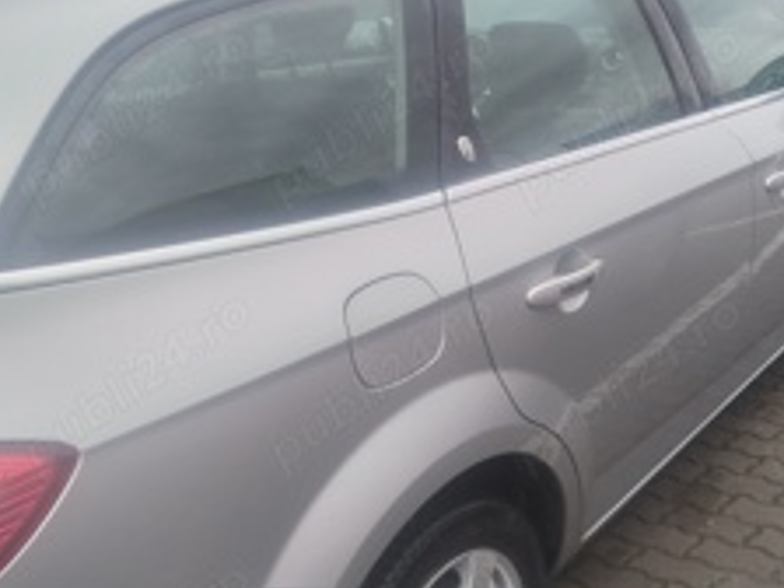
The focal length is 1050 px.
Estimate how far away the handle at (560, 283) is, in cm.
170.6
